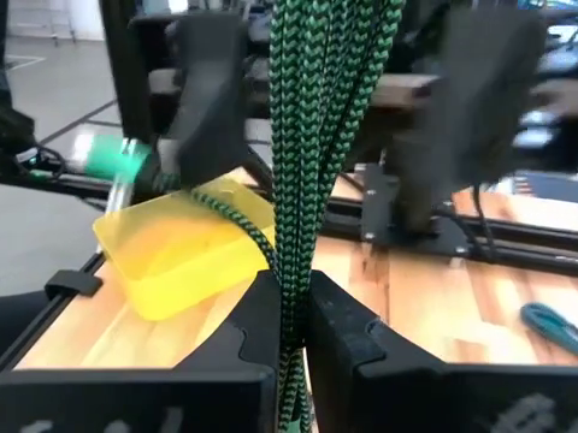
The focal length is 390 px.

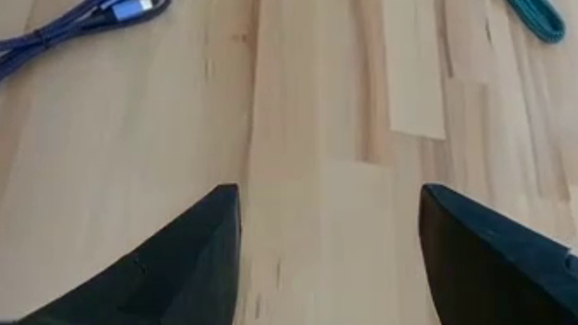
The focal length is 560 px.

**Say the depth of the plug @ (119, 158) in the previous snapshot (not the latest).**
It's 48.6 centimeters away.

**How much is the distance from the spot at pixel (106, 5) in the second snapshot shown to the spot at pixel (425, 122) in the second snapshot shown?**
~21.9 centimeters

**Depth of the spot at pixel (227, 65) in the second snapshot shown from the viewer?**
Roughly 34.5 centimeters.

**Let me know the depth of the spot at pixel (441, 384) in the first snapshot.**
Estimated at 4.1 centimeters.

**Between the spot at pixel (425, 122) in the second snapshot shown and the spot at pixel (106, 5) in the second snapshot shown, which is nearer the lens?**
The spot at pixel (106, 5) in the second snapshot shown is closest.

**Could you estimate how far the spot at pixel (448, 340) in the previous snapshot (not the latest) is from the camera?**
39.8 centimeters.

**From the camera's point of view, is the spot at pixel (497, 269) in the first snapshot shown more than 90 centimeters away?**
No.

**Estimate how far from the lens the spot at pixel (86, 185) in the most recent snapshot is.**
29.3 centimeters, roughly.

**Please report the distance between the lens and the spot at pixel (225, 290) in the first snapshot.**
43.1 centimeters.

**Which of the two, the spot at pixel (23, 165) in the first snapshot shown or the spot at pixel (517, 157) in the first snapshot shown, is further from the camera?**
That's the spot at pixel (23, 165) in the first snapshot shown.

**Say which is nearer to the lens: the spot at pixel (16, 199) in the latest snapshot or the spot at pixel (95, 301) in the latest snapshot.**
That would be the spot at pixel (95, 301) in the latest snapshot.

